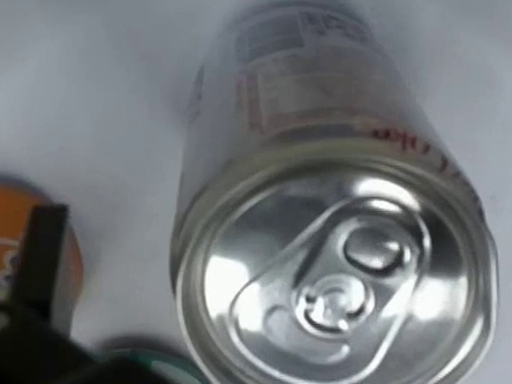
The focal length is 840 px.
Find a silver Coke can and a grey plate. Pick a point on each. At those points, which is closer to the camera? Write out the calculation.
Silver Coke can: at (333, 248), depth ≈ 14.0 cm
Grey plate: at (25, 72), depth ≈ 24.3 cm
Comparison: 14.0 < 24.3
Answer: silver Coke can
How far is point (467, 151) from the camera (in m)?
0.240
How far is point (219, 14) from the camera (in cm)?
23.1
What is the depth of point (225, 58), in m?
0.207
